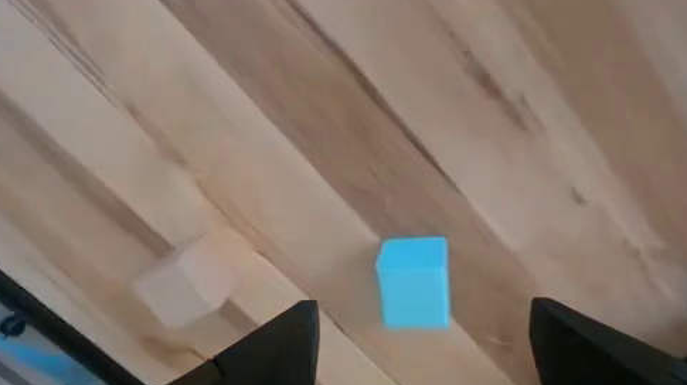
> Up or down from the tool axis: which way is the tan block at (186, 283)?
down
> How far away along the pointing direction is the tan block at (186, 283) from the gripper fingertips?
92 mm
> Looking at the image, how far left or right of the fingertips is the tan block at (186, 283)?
left by 102 mm
